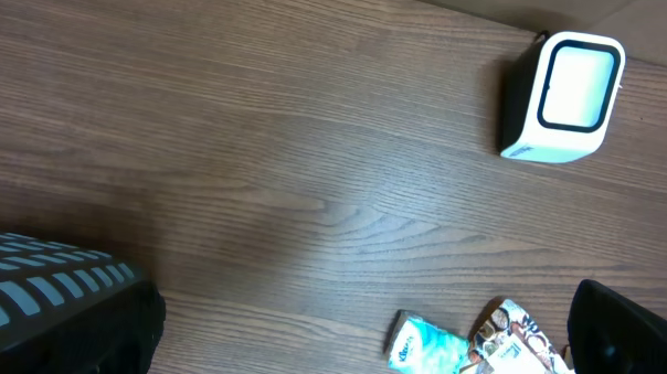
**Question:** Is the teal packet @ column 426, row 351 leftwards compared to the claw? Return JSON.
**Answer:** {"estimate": false}

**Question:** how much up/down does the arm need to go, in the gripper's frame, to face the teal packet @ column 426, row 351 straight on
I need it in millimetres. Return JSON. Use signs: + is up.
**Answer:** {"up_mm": -246}

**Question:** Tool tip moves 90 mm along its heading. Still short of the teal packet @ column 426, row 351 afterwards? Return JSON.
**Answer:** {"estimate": true}

